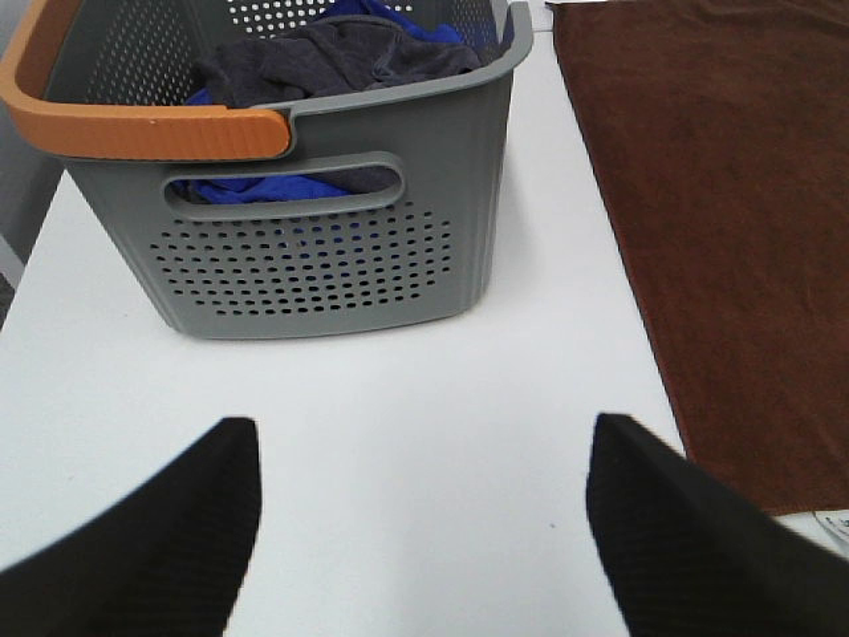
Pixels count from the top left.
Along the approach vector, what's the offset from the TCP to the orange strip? 19.8 centimeters
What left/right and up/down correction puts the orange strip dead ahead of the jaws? 9.5 centimeters left and 3.3 centimeters up
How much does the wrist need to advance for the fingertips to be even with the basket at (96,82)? 32.0 centimeters
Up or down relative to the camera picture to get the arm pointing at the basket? up
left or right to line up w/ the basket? left
